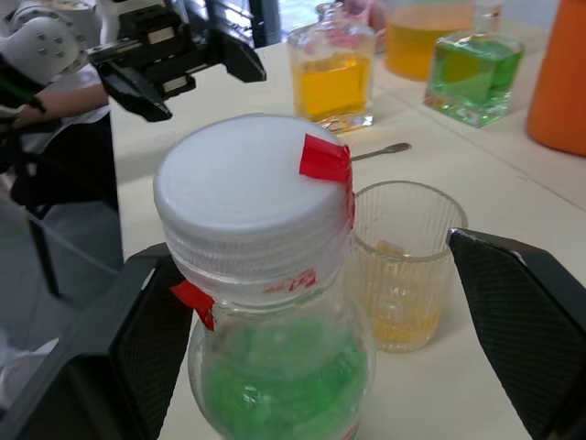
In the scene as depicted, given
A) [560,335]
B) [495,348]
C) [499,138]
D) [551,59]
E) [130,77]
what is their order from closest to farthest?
1. [560,335]
2. [495,348]
3. [130,77]
4. [551,59]
5. [499,138]

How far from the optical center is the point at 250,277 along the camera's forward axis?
63 millimetres

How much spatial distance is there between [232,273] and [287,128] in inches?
1.34

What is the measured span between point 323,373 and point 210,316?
3.9 centimetres

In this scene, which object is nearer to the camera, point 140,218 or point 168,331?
point 168,331

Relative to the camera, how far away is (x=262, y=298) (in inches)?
2.64

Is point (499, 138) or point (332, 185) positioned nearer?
point (332, 185)

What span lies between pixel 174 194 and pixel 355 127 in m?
0.42

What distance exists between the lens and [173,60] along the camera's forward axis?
0.28m

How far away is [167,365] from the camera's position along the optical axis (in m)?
0.07

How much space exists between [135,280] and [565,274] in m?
0.08

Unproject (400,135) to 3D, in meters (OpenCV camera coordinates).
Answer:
(0.135, -0.103, 0.445)

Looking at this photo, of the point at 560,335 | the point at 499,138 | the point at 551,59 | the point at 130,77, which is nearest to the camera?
the point at 560,335

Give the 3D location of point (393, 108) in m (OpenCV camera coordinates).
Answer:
(0.141, -0.152, 0.497)

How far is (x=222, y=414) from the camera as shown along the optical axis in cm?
9.8

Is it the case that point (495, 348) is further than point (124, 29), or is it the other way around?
point (124, 29)

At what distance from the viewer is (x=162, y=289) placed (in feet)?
0.23

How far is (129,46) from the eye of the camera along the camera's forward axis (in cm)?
26.1

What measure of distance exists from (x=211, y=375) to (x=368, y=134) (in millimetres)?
404

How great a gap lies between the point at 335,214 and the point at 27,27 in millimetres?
357

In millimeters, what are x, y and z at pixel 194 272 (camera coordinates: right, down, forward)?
(-18, 10, 66)

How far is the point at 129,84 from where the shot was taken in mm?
238

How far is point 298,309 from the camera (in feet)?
0.25
